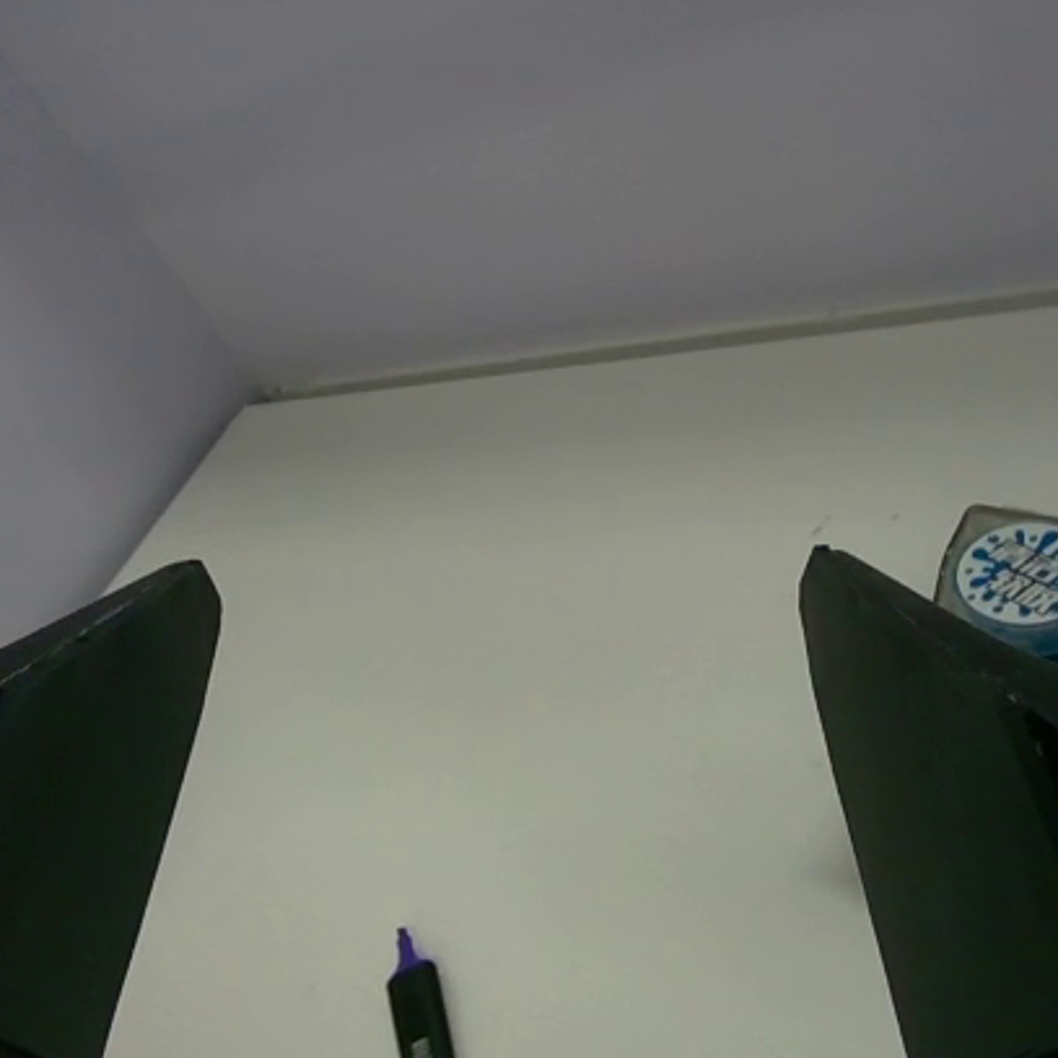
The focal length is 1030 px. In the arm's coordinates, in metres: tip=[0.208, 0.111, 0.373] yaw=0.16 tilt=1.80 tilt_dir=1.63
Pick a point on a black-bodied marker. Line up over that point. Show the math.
Black-bodied marker: pixel (413, 986)
Where the gripper would land: below the image
Error right in the image ≈ -0.217 m
Error up in the image ≈ 0.136 m
Image right, in the arm's axes = (cos(yaw), sin(yaw)) = (cos(0.16), sin(0.16)) = (0.987, 0.159)
Image up, in the arm's axes = (-sin(yaw), cos(yaw)) = (-0.159, 0.987)
Move = error right × image right + error up × image up = -0.217 × (0.987, 0.159) + 0.136 × (-0.159, 0.987) = (-0.236, 0.100) m
Goal = tip + move = (0.208, 0.111) + (-0.236, 0.100) = (-0.028, 0.211) m
Distance to move = √((-0.236)² + 0.100²) = 0.256 m
Already lined up (within 0.02 m)? 0.256 ≥ 0.02, so no
